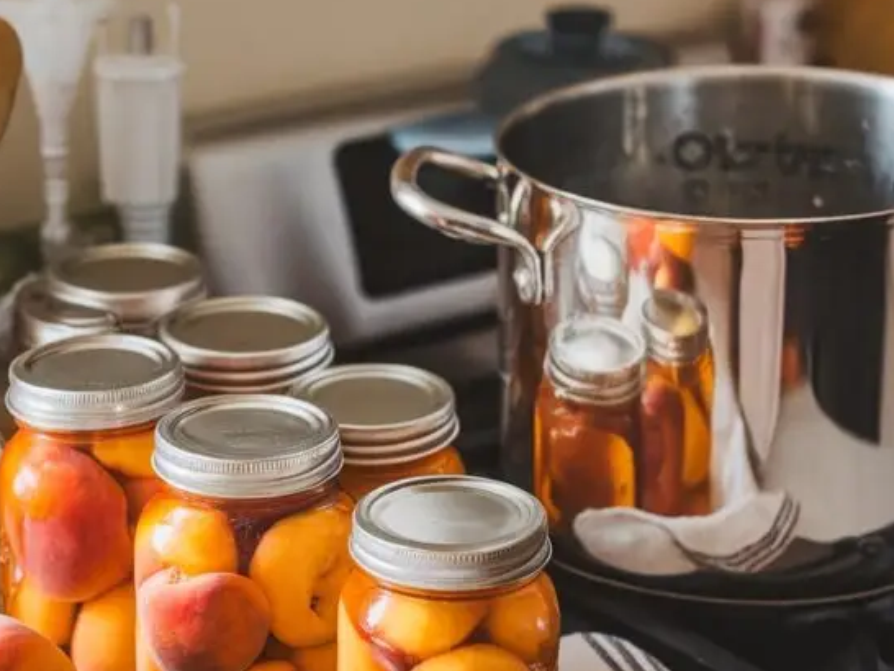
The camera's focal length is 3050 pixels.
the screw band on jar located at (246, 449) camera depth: 1.4 meters
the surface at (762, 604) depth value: 1.5 meters
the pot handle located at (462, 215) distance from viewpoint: 1.5 meters
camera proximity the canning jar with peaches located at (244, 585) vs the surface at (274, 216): The canning jar with peaches located at (244, 585)
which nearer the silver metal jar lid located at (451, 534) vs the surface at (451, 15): The silver metal jar lid located at (451, 534)
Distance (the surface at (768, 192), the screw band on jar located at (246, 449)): 0.5 meters
